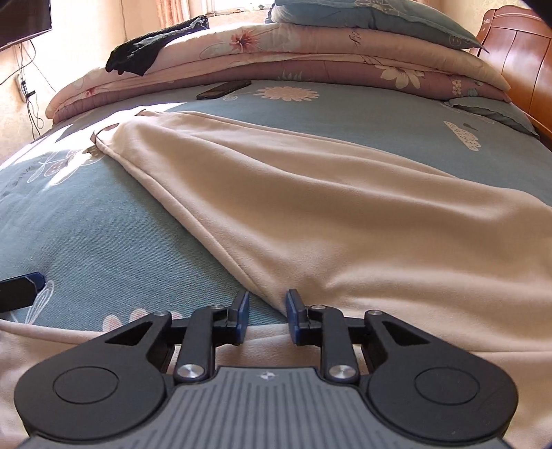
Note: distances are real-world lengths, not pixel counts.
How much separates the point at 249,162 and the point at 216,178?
0.04 m

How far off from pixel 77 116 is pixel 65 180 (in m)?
0.75

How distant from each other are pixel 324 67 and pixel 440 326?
2.433ft

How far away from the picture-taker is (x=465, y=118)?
18.12 inches

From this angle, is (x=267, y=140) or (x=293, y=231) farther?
(x=267, y=140)

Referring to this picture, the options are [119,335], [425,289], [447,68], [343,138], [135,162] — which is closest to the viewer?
[119,335]

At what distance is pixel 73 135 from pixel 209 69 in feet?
1.50

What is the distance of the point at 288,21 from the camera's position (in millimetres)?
555

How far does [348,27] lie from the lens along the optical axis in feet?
1.73

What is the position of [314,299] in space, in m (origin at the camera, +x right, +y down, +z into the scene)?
(0.026, 0.034, 0.140)

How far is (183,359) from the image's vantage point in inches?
2.45

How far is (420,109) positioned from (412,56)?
0.839 ft

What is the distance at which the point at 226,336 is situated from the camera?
0.306ft

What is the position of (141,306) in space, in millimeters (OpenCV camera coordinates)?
(-91, 50, 166)

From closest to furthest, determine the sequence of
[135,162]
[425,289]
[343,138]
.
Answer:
[425,289] < [135,162] < [343,138]

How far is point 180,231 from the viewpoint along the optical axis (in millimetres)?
218

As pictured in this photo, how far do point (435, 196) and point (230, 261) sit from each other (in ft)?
0.59

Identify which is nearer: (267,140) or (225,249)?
(225,249)

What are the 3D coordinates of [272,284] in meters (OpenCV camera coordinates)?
(0.003, 0.028, 0.155)

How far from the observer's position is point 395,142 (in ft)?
1.05

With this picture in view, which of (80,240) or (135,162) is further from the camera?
(135,162)

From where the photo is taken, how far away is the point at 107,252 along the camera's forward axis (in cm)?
20.4

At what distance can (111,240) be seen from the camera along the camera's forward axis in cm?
21.4
